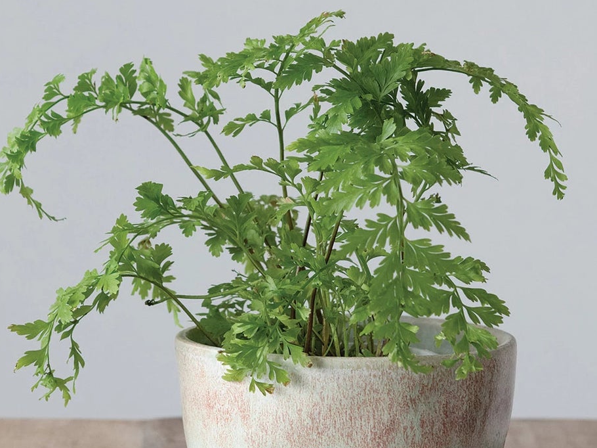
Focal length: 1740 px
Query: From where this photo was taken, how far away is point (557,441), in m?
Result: 0.888 meters
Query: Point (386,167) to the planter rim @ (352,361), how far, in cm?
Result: 8.0 centimeters
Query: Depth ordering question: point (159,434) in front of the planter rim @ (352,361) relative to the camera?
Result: no
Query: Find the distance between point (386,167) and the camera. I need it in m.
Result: 0.617 meters
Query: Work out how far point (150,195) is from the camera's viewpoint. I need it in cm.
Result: 66.4 centimeters
